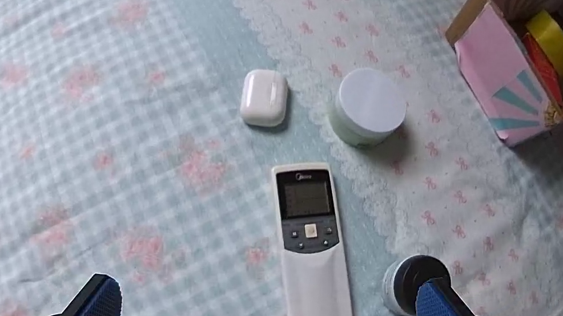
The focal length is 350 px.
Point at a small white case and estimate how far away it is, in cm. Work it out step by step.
Location: (265, 91)
Opposite edges: (242, 94), (286, 101)
Apparent span = sqrt((286 - 242)^2 + (101 - 94)^2) = 45 px
Physical span: about 4.3 cm
Depth = focal length * physical span / apparent span = 350 * 4.3 / 45 = 33.4 cm
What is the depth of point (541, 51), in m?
0.347
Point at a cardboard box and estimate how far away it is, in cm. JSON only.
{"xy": [493, 63], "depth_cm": 32.4}
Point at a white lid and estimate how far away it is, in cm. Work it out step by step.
Location: (370, 98)
Opposite edges: (344, 77), (395, 128)
Apparent span = sqrt((395 - 344)^2 + (128 - 77)^2) = 72 px
Physical span: about 6.8 cm
Depth = focal length * physical span / apparent span = 350 * 6.8 / 72 = 33.1 cm
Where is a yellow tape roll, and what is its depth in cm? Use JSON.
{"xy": [544, 29], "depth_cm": 33.2}
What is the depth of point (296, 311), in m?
0.279
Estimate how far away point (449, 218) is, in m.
0.330
